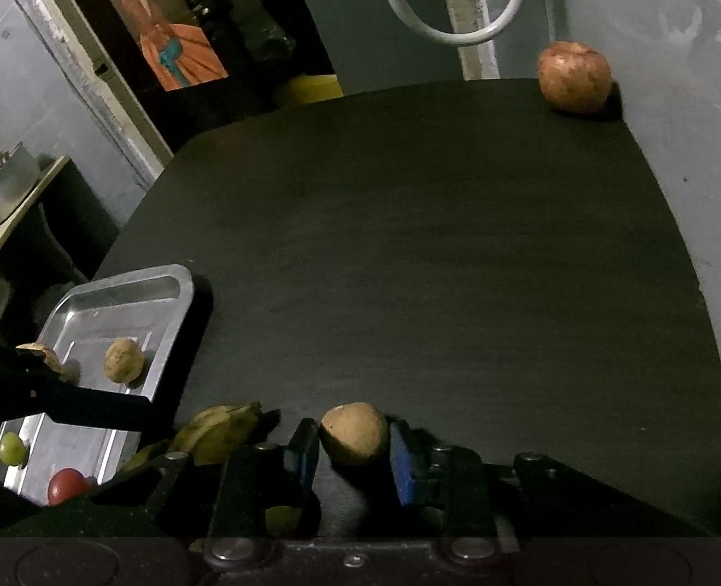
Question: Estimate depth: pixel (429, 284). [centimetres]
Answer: 21.8 centimetres

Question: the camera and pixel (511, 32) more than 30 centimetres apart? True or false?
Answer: True

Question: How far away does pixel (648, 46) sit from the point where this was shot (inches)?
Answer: 7.1 inches

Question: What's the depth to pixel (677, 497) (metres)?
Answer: 0.113 metres

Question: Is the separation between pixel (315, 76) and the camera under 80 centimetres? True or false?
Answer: False

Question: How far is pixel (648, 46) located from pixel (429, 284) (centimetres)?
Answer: 22.6 centimetres

